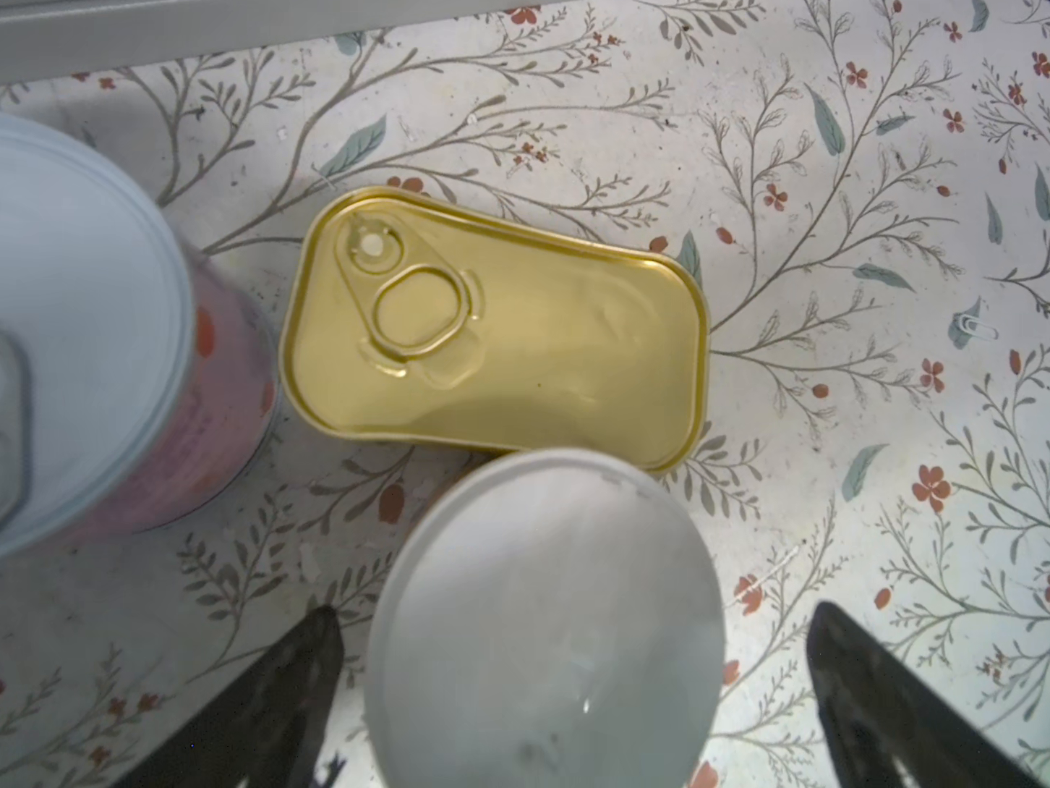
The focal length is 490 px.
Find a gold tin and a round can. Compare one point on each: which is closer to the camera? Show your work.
Gold tin: at (472, 331), depth: about 11.7 cm
Round can: at (549, 632), depth: about 8.4 cm
Comparison: 8.4 < 11.7
Answer: round can
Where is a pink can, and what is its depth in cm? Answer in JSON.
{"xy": [77, 388], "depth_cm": 8.3}
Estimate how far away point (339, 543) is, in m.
0.14
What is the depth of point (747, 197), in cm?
20.8
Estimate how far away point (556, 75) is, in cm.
19.2
